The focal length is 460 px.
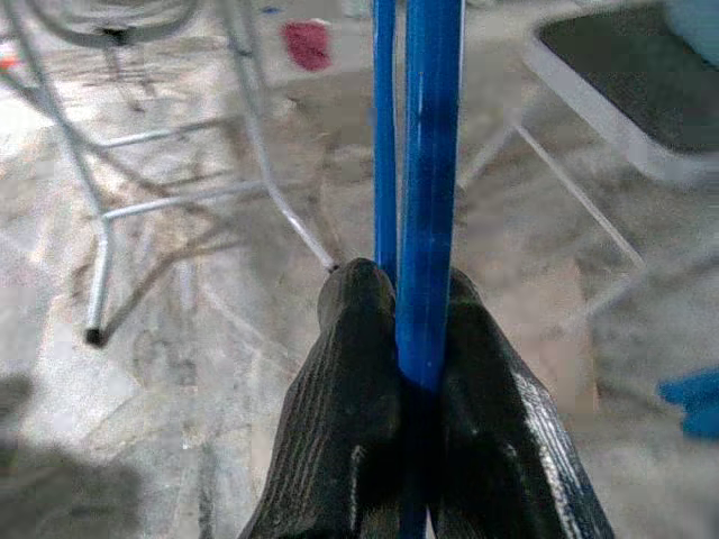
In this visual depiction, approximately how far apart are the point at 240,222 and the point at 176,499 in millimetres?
566

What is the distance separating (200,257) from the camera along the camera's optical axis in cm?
99.8

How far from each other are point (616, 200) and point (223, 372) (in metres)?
0.948

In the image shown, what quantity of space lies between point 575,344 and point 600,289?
139 mm

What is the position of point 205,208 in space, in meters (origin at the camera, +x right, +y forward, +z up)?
(-0.359, 1.070, 0.137)

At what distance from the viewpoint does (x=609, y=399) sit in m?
0.831

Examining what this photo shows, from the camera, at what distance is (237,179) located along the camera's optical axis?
1120 millimetres

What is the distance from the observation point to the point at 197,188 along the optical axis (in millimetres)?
1106

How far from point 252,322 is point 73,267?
0.426m

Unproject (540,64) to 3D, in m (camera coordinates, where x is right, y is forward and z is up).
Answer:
(0.292, 0.723, 0.323)

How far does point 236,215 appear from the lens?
1.059 m

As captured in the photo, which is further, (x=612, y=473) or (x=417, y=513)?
(x=612, y=473)

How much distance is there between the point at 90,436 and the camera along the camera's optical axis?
81.1 centimetres

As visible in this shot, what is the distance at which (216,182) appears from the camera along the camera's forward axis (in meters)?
1.114

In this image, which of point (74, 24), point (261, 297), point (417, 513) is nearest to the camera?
point (417, 513)

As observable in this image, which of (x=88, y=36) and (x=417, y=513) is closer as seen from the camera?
(x=417, y=513)

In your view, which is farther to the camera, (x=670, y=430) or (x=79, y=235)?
(x=79, y=235)

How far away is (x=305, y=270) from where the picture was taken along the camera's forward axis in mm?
977

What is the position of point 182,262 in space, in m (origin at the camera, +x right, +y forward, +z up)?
(-0.382, 0.993, 0.010)

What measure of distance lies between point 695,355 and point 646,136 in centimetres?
50.4

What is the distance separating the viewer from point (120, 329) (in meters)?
0.913

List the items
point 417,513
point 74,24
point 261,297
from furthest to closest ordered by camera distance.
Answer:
point 261,297 → point 74,24 → point 417,513

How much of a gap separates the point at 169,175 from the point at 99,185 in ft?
0.549
